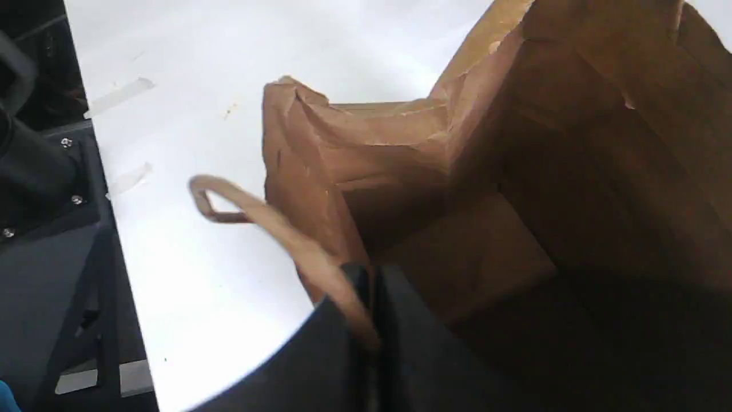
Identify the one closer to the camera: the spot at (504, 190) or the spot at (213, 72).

The spot at (504, 190).

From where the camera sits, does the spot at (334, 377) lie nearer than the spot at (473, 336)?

Yes.

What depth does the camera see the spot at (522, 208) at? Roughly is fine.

43 cm.

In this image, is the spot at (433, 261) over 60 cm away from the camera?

No.

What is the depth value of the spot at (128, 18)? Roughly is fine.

64 cm.

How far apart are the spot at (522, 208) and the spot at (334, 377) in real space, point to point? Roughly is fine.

38 cm.

